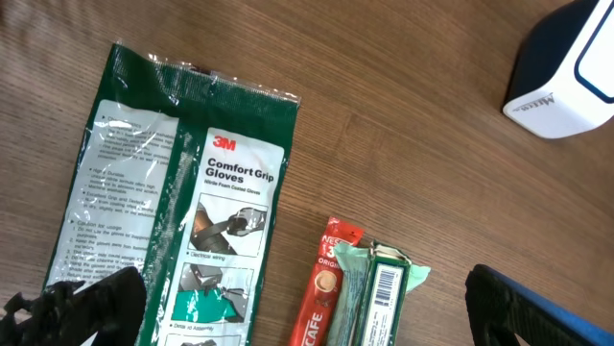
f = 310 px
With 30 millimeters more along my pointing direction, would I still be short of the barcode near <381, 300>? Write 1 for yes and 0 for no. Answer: 1
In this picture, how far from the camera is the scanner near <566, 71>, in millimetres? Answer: 280 millimeters.
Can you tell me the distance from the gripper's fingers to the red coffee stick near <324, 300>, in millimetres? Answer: 169 millimeters.
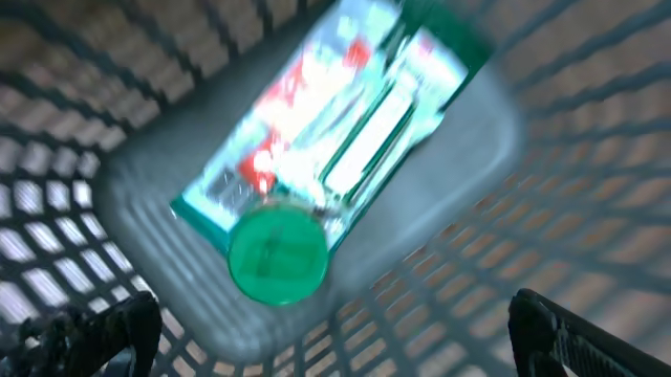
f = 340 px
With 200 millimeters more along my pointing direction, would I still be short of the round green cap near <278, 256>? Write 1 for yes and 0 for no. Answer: 0
